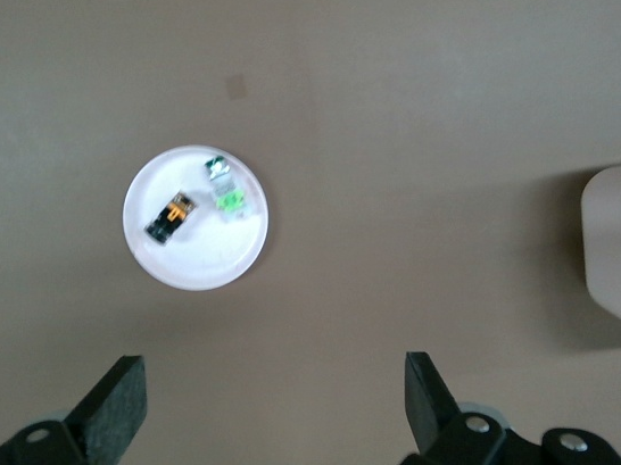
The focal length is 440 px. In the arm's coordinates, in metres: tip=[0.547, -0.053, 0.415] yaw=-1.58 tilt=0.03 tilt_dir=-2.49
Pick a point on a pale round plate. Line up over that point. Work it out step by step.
Pale round plate: at (209, 251)
Going straight down, the gripper lands at: (292, 208)
Gap right in the image ≈ -0.112 m
Gap up in the image ≈ -0.056 m
Image right, in the arm's axes = (cos(yaw), sin(yaw)) = (cos(-1.58), sin(-1.58)) = (-0.009, -1.000)
Image up, in the arm's axes = (-sin(yaw), cos(yaw)) = (1.000, -0.009)
Move = gap right · image right + gap up · image up = -0.112 · (-0.009, -1.000) + (-0.056) · (1.000, -0.009) = (-0.055, 0.113) m
Target = tip + move = (0.547, -0.053) + (-0.055, 0.113) = (0.492, 0.060) m
Length of the move = √((-0.055)² + 0.113²) = 0.126 m
Lined up already (within 0.02 m)? 0.126 ≥ 0.02, so no
